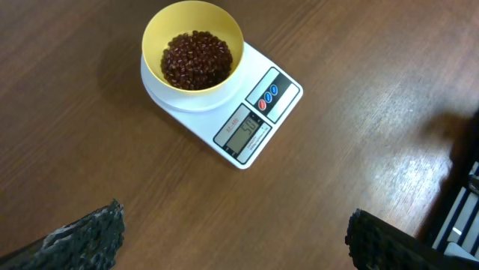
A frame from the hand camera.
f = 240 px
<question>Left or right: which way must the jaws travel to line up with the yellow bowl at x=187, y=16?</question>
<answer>left</answer>
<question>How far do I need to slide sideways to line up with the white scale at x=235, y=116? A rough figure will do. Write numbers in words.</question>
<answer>six millimetres left</answer>
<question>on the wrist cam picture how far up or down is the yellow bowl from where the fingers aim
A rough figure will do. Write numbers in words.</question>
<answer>seventy-three millimetres up</answer>
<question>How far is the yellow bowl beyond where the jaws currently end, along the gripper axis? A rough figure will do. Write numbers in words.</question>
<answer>two hundred eighty millimetres</answer>
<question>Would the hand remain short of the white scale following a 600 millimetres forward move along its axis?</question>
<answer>no</answer>
